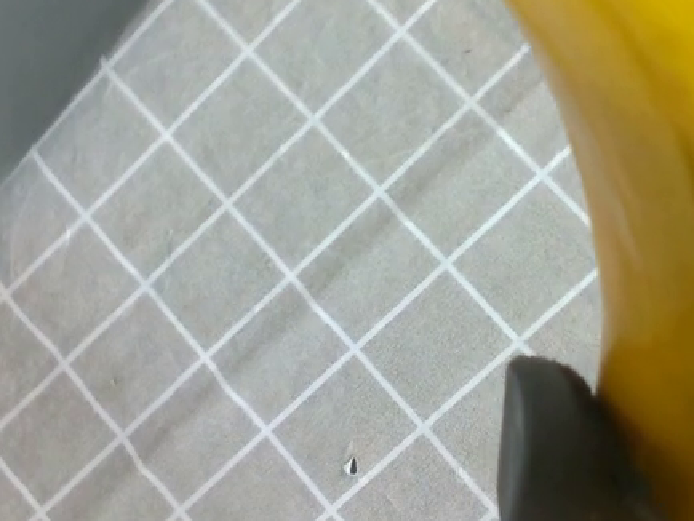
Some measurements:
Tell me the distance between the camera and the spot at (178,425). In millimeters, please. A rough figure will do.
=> Approximately 393 mm.
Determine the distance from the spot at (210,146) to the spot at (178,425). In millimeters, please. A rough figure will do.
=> Looks like 115 mm.
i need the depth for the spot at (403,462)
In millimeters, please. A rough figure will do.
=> Maybe 366 mm.
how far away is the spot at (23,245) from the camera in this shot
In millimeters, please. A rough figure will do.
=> The spot at (23,245) sits about 419 mm away.
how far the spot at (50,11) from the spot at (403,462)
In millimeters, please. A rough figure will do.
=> Around 244 mm, point to point.
